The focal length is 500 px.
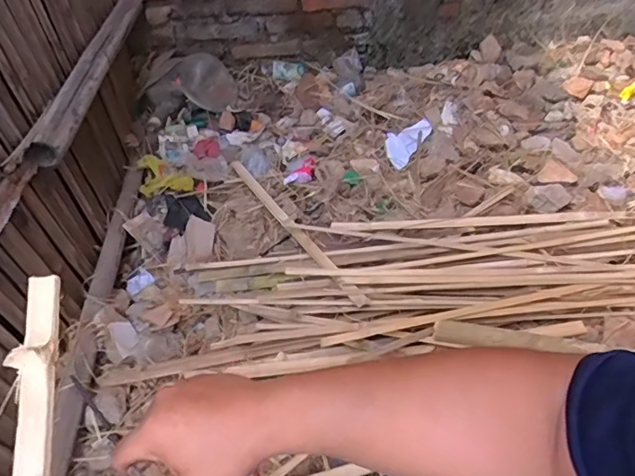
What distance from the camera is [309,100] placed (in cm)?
139.2

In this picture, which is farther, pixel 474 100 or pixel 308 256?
pixel 474 100

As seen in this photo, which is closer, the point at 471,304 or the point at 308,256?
the point at 471,304

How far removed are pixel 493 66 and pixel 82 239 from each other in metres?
1.194

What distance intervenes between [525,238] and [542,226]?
0.170 ft

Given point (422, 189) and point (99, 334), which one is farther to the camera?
point (422, 189)

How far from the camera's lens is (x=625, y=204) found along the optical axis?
43.30 inches

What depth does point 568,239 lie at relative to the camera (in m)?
1.000

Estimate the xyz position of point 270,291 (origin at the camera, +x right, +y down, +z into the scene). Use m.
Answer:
(-0.092, 0.105, 0.987)

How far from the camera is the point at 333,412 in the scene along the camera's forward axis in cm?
35.7

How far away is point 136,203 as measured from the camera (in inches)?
46.79

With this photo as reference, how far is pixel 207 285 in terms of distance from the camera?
101.4 centimetres

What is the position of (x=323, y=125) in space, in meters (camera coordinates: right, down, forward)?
(0.016, -0.300, 1.340)

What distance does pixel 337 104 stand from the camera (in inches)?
54.05

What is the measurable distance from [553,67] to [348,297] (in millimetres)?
1034

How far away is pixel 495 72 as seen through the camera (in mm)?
1453

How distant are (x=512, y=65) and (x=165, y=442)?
144.1 cm

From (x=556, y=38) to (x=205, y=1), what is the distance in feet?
3.337

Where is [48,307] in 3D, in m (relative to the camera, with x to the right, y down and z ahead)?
(-0.223, 0.058, 0.412)

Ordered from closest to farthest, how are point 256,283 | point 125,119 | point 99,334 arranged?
1. point 99,334
2. point 256,283
3. point 125,119

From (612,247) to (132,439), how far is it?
37.65 inches

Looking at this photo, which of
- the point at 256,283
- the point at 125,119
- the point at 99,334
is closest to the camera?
the point at 99,334

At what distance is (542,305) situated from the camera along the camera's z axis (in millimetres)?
919
